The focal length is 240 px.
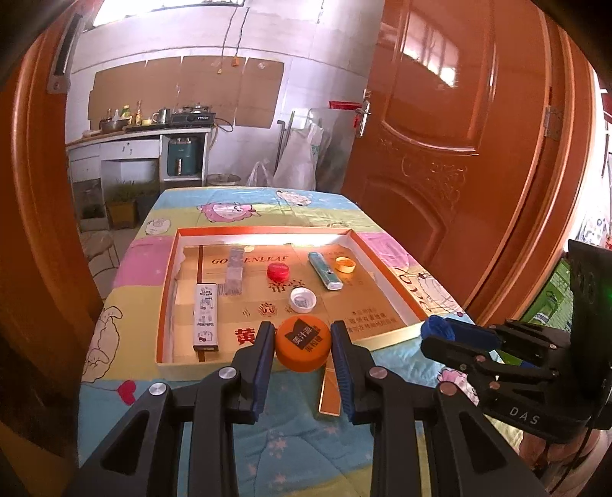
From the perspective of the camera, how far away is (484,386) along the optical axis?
90mm

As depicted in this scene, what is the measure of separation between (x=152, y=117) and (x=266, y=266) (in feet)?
6.569

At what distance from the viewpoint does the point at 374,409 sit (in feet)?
0.214

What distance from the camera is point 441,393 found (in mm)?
62

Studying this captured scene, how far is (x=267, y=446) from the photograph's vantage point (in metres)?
0.146

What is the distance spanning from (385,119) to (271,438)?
105.9cm

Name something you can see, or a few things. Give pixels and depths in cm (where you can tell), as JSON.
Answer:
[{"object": "yellow cap", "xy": [345, 265], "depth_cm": 36.4}, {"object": "orange cap", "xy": [303, 347], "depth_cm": 11.2}, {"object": "gold box", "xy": [330, 393], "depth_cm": 18.3}, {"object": "cardboard tray", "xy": [223, 359]}, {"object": "red cap", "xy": [278, 272], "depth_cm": 30.4}, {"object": "teal lighter", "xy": [324, 270], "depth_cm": 32.6}]

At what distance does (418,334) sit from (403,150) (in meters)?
0.743

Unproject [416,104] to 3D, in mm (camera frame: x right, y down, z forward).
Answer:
(410, -592, 628)

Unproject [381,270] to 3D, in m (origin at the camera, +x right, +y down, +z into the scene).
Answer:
(0.120, 0.005, 0.347)

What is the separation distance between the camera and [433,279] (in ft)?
1.336

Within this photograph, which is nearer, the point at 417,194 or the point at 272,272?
the point at 272,272

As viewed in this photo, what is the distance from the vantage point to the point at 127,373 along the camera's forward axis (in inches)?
6.18

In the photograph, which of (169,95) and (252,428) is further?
(169,95)

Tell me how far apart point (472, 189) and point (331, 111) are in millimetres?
1684

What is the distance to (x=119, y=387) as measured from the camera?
5.59 inches

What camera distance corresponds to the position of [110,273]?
3.436 feet

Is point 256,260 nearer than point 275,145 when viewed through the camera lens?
Yes
